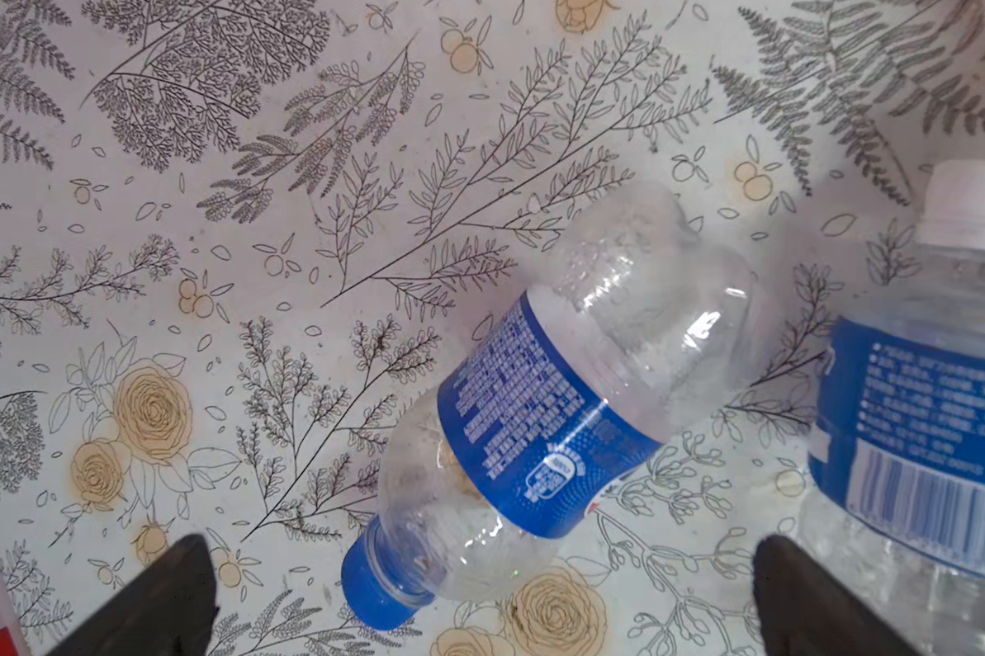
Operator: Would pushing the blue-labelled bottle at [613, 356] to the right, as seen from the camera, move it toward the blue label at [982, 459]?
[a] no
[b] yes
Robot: b
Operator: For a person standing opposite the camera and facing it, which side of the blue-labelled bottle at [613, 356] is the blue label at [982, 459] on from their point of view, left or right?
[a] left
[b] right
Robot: a
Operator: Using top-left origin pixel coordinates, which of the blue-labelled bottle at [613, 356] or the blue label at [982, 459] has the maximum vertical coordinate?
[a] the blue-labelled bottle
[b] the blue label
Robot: b
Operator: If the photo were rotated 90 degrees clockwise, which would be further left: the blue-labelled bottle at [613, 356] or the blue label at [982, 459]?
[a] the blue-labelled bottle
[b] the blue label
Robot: b
